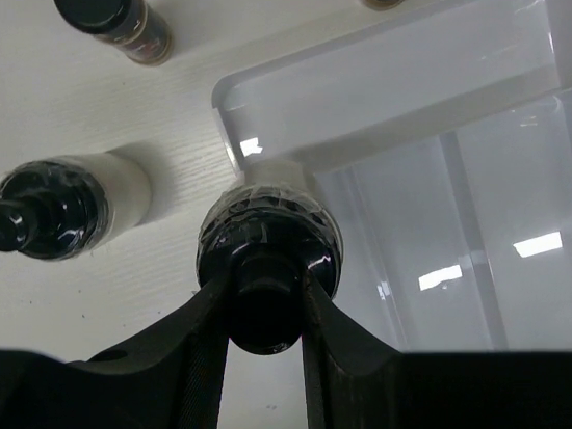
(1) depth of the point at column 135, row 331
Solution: 35.5 cm
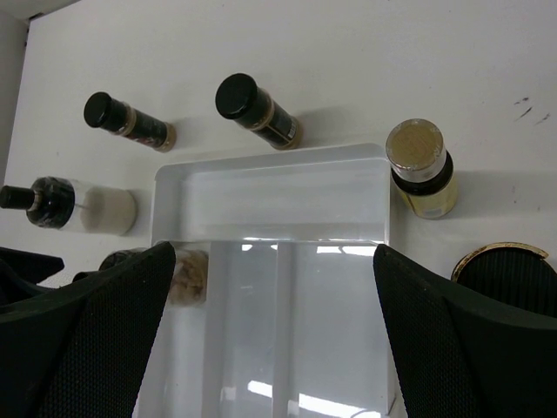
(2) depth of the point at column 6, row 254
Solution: 26.9 cm
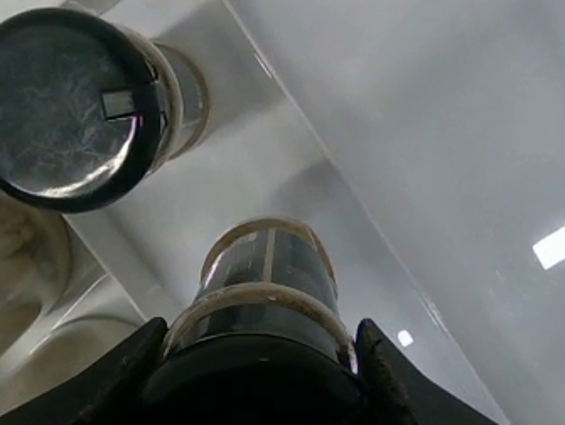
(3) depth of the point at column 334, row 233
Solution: 24.6 cm
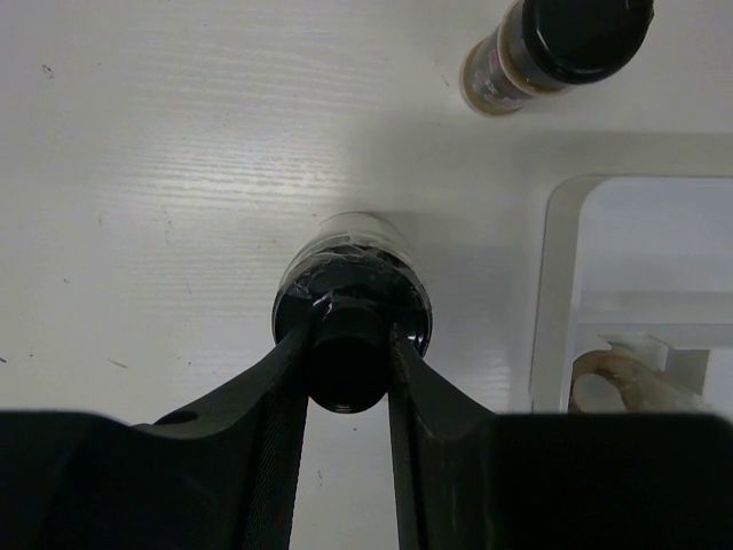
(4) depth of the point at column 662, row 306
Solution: 26.7 cm
